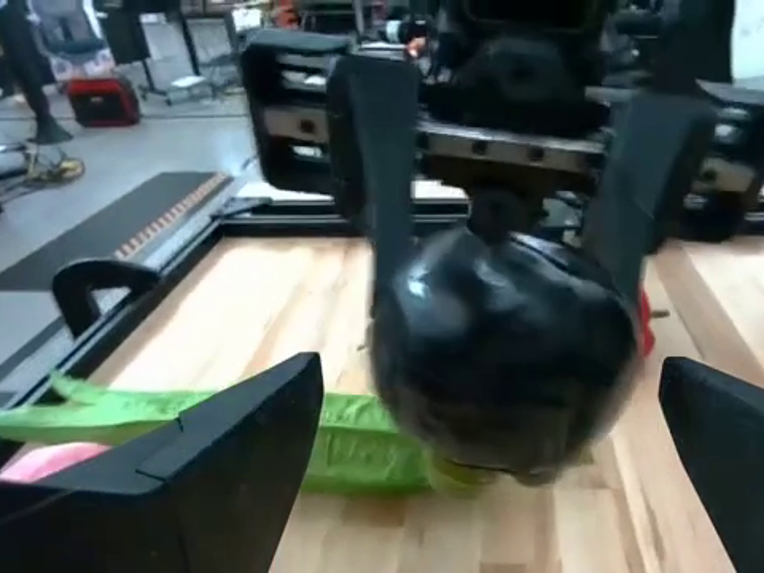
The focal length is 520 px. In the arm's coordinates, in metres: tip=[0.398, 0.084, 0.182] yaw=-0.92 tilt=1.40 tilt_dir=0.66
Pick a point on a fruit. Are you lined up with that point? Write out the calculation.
Fruit: pixel (500, 358)
Going straight down, the gripper lands at: (504, 380)
Error right in the image ~ -0.002 m
Error up in the image ~ -0.004 m
Image right, in the arm's axes = (cos(yaw), sin(yaw)) = (cos(-0.92), sin(-0.92)) = (0.606, -0.796)
Image up, in the arm's axes = (-sin(yaw), cos(yaw)) = (0.796, 0.606)
Move = error right * image right + error up * image up = -0.002 * (0.606, -0.796) + (-0.004) * (0.796, 0.606) = (-0.004, -0.001) m
Goal = tip + move = (0.398, 0.084) + (-0.004, -0.001) = (0.394, 0.083) m
Length of the move = sqrt((-0.004)**2 + (-0.001)**2) = 0.004 m
Lined up (within 0.02 m)? 0.004 < 0.02, so yes
